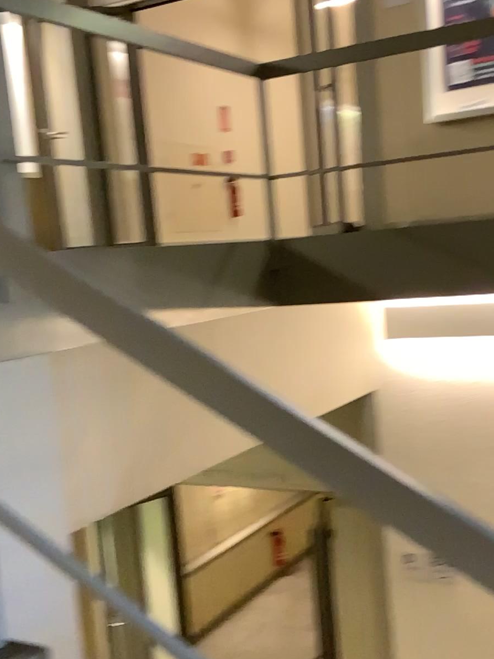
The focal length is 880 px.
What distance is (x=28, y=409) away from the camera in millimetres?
3199

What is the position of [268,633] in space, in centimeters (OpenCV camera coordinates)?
(4, 55, 157)

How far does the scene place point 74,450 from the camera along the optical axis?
3872mm

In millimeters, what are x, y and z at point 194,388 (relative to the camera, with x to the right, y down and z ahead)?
(-84, 94, 1397)

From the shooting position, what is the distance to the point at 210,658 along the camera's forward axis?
1.55m

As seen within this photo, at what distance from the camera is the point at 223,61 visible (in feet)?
14.3

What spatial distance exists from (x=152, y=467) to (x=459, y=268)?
5.74 ft

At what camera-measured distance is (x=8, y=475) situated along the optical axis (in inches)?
124

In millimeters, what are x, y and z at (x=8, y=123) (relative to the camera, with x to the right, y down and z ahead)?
(-800, -688, 3008)

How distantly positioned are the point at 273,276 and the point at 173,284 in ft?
2.56

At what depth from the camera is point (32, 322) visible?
10.1ft

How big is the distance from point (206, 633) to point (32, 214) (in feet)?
6.42

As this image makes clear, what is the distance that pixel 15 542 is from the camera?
1798 millimetres

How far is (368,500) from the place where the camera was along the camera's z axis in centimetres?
132

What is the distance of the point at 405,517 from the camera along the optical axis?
1314 mm
